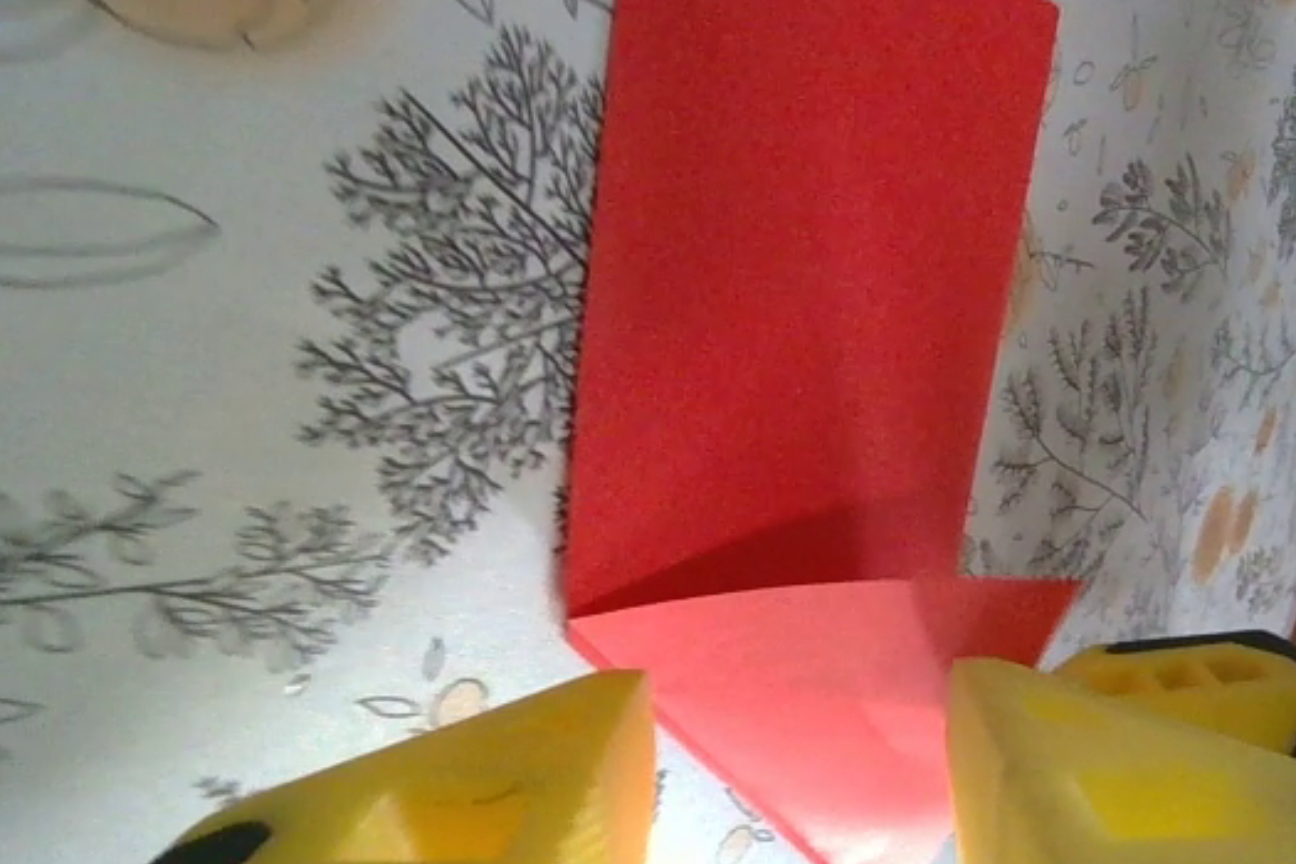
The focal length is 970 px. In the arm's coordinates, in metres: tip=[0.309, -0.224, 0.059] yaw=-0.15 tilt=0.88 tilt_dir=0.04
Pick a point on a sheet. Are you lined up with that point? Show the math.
Sheet: pixel (290, 75)
Going straight down, the gripper lands at: (537, 572)
Offset right in the image ~ -0.021 m
Offset up in the image ~ 0.060 m
Image right, in the arm's axes = (cos(yaw), sin(yaw)) = (cos(-0.15), sin(-0.15)) = (0.989, -0.149)
Image up, in the arm's axes = (-sin(yaw), cos(yaw)) = (0.149, 0.989)
Move = offset right * image right + offset up * image up = -0.021 * (0.989, -0.149) + 0.060 * (0.149, 0.989) = (-0.012, 0.062) m
Goal = tip + move = (0.309, -0.224) + (-0.012, 0.062) = (0.297, -0.162) m
Distance to move = sqrt((-0.012)**2 + 0.062**2) = 0.063 m
Lined up (within 0.02 m)? 0.063 >= 0.02, so no
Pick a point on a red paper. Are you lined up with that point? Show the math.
Red paper: pixel (828, 87)
Going straight down, the gripper lands at: (537, 572)
Offset right in the image ~ 0.054 m
Offset up in the image ~ 0.056 m
Image right, in the arm's axes = (cos(yaw), sin(yaw)) = (cos(-0.15), sin(-0.15)) = (0.989, -0.149)
Image up, in the arm's axes = (-sin(yaw), cos(yaw)) = (0.149, 0.989)
Move = offset right * image right + offset up * image up = 0.054 * (0.989, -0.149) + 0.056 * (0.149, 0.989) = (0.062, 0.047) m
Goal = tip + move = (0.309, -0.224) + (0.062, 0.047) = (0.371, -0.177) m
Distance to move = sqrt(0.062**2 + 0.047**2) = 0.078 m
Lined up (within 0.02 m)? 0.078 >= 0.02, so no
